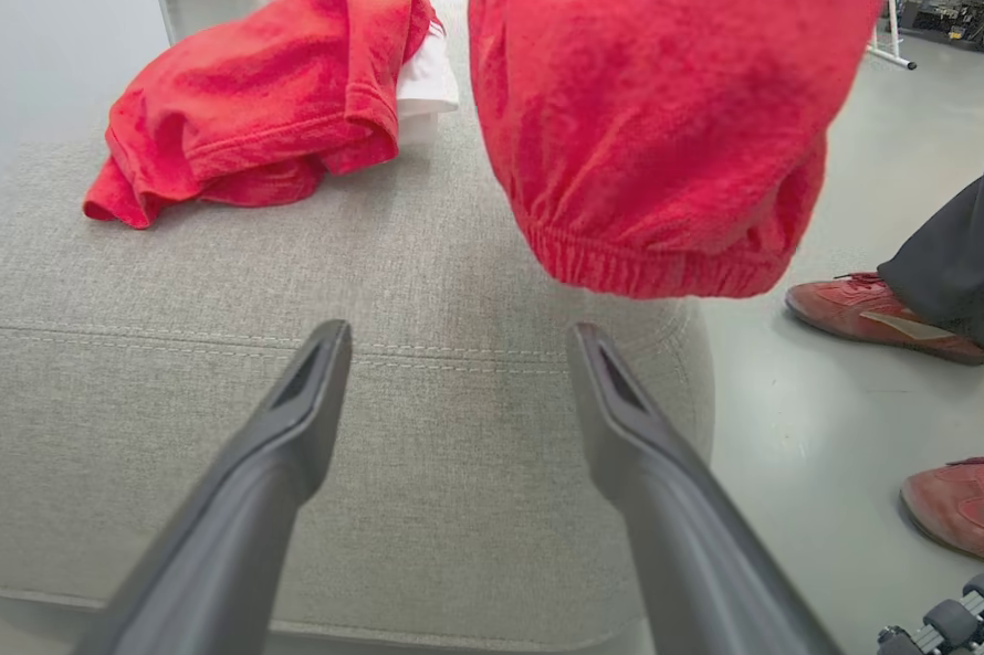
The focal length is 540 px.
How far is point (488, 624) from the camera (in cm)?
31.6
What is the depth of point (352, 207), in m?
0.30
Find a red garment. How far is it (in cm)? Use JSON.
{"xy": [258, 107], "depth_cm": 28.2}
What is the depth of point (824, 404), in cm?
63.5
